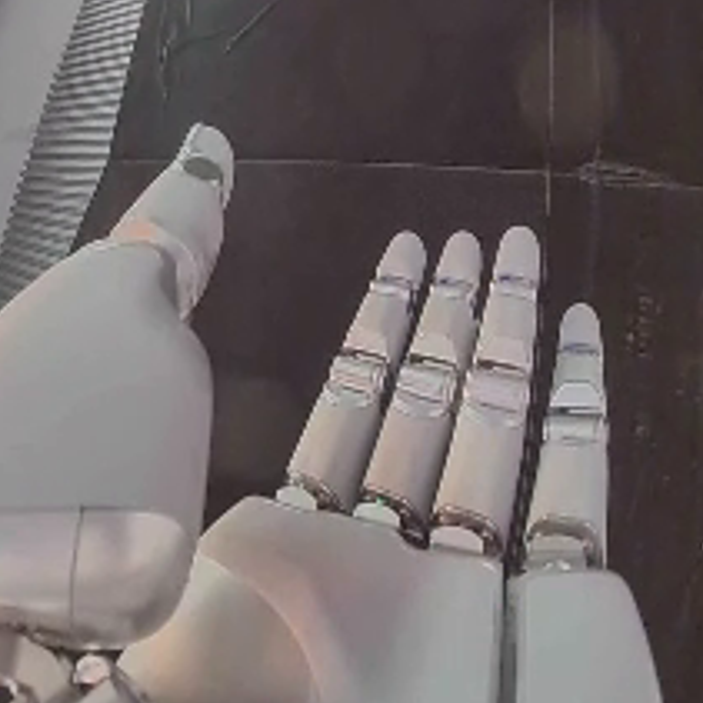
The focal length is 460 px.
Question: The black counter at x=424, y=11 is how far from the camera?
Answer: Approx. 70.2 centimeters.

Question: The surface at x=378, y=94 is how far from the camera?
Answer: Approx. 72.6 centimeters.

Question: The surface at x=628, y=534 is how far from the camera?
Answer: Approx. 51.0 centimeters.

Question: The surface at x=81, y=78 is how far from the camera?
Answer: Approx. 102.7 centimeters.

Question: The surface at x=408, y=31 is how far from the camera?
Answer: Approx. 71.1 centimeters.

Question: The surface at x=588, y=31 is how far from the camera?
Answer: Approx. 61.2 centimeters.

